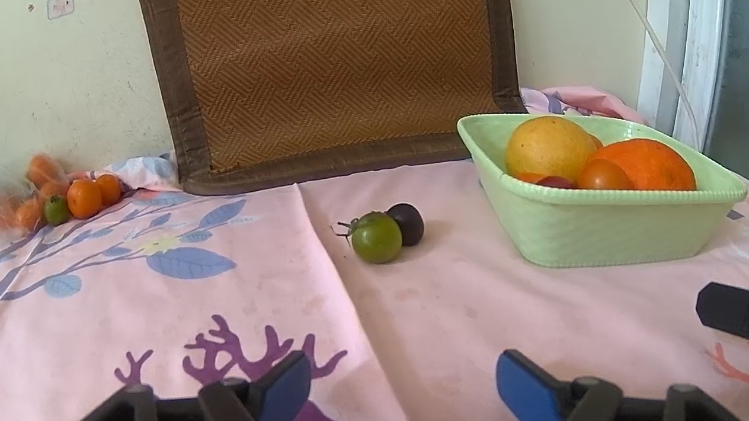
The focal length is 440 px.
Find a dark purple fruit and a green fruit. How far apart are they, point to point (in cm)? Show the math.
Dark purple fruit: pixel (410, 224), depth ≈ 26.1 cm
Green fruit: pixel (374, 235), depth ≈ 24.0 cm
Offset across the image ≈ 2.1 cm
Depth offset = 26.1 - 24.0 = 2.1 cm
Distance = √(offset across the image² + depth offset²) = √(2.1² + 2.1²) = 3.0 cm
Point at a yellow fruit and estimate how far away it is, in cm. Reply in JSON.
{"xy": [546, 144], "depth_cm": 26.8}
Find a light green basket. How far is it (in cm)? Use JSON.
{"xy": [555, 227], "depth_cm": 22.0}
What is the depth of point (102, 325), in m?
0.199
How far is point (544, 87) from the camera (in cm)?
53.5
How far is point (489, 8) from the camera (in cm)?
43.4
